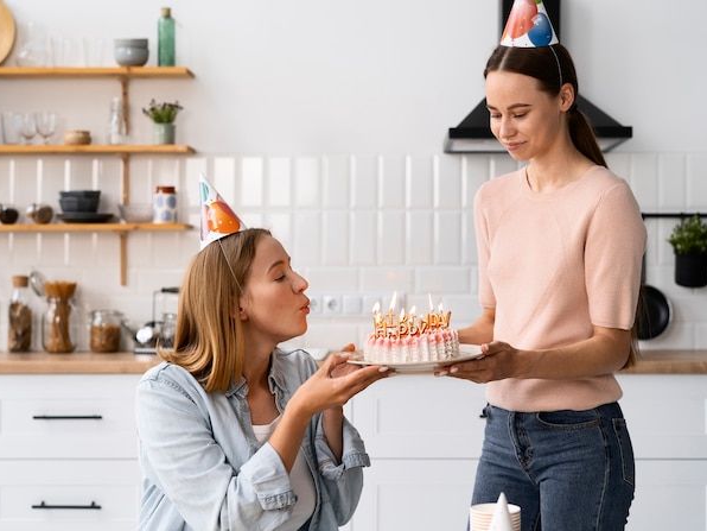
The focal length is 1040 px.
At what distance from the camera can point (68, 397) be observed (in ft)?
11.4

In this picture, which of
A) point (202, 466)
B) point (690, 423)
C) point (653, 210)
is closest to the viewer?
point (202, 466)

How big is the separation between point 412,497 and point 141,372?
39.0 inches

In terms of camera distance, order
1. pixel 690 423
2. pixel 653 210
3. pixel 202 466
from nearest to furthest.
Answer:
pixel 202 466 < pixel 690 423 < pixel 653 210

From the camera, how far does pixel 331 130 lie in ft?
13.4

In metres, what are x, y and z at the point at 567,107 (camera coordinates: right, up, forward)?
(0.41, 0.30, 1.96)

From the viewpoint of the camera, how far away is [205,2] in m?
4.08

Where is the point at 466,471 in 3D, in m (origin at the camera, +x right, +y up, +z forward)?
(0.38, -0.68, 3.45)

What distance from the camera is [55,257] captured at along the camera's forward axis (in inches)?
162

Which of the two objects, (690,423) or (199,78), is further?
(199,78)

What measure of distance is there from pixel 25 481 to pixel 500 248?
2.14 m

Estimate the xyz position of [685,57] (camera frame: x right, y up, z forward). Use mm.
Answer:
(1297, 812, 4055)

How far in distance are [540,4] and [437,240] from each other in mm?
2053

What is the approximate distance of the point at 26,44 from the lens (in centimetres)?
407

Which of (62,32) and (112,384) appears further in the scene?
(62,32)

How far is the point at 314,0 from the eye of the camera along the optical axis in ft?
13.4

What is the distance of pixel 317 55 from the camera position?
408 cm

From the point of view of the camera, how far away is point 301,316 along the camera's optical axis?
1.86 metres

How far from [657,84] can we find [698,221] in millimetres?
563

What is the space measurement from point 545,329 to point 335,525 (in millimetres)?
524

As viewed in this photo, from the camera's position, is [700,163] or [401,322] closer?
[401,322]

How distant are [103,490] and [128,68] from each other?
156 centimetres

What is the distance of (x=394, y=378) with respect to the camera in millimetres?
3447
